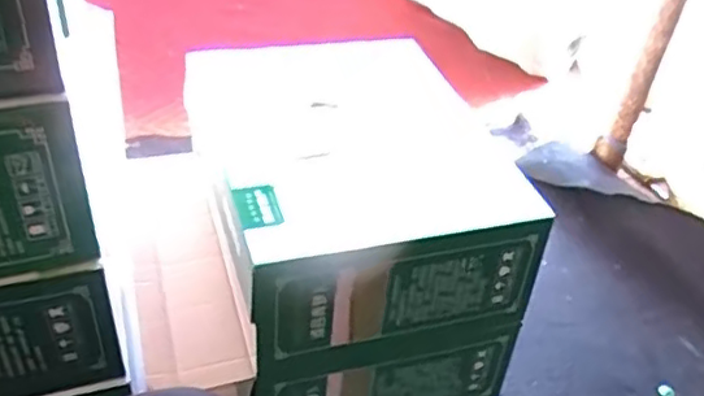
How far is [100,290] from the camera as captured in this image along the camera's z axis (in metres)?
0.56

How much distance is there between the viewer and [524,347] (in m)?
1.10

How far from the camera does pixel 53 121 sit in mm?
472

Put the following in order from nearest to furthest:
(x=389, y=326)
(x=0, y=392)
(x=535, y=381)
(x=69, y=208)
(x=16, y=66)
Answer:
(x=16, y=66), (x=69, y=208), (x=0, y=392), (x=389, y=326), (x=535, y=381)

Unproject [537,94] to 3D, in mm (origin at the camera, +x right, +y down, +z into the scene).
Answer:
(467, -262, 1817)

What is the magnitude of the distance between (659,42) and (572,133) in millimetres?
437

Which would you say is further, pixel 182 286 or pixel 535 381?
pixel 535 381

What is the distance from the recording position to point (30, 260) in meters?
0.53

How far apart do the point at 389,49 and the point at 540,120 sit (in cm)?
96.1

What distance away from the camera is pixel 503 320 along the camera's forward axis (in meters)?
0.72

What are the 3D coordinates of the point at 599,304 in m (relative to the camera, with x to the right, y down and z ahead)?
(0.413, 0.178, 1.197)

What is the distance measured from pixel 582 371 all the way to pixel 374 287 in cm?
57.0

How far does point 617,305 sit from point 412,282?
685 millimetres

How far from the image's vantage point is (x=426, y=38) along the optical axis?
6.352 feet

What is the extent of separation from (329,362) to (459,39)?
1461mm

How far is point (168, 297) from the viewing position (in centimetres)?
73.2

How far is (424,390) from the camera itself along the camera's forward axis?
751mm

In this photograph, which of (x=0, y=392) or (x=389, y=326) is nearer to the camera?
(x=0, y=392)

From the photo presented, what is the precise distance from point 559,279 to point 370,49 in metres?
0.60

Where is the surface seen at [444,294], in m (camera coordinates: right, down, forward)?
(0.086, 0.089, 0.666)

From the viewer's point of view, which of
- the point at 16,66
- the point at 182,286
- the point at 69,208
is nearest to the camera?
the point at 16,66

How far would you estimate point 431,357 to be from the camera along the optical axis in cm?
72.3

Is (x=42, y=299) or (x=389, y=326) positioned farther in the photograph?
(x=389, y=326)
